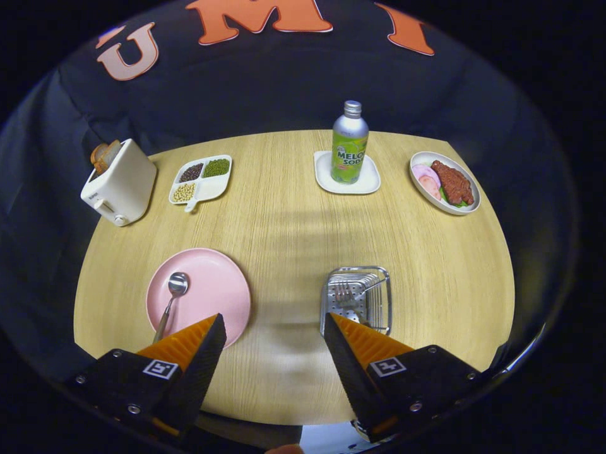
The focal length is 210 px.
From the lens, pixel (178, 171) is about 49.9 centimetres away.
In camera coordinates, pixel (444, 261) has a depth of 31.4 centimetres.
Looking through the camera, pixel (381, 142) is about 50.5 centimetres away.
